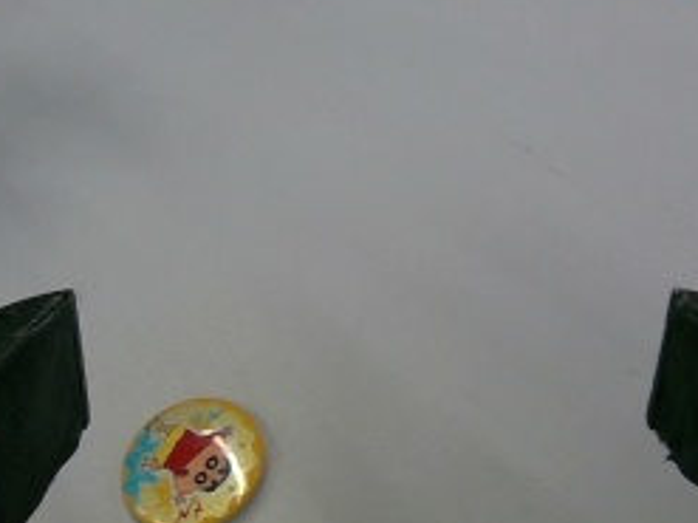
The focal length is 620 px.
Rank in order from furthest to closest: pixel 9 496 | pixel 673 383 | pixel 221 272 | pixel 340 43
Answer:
pixel 340 43 > pixel 221 272 > pixel 673 383 > pixel 9 496

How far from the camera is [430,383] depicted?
201 mm

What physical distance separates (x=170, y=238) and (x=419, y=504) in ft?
0.47

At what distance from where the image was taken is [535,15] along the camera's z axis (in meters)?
0.35

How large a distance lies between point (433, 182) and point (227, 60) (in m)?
0.15

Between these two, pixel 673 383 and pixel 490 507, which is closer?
pixel 673 383

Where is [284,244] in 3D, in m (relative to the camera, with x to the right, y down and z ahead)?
(-0.026, -0.007, 0.246)

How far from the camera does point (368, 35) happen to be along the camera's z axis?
1.150 ft

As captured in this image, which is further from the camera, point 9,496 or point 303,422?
point 303,422

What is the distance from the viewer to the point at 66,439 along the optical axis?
80 millimetres

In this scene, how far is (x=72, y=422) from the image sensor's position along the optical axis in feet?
0.27

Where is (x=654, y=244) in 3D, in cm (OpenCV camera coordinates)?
(11.4, -0.6, 23.7)

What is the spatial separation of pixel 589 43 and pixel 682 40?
0.05 meters

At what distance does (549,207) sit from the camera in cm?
25.2

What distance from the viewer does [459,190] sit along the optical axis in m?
0.26

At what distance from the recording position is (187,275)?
23.7 centimetres

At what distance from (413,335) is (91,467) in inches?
4.46

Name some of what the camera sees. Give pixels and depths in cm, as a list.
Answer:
- badge (193, 467): 17.7 cm
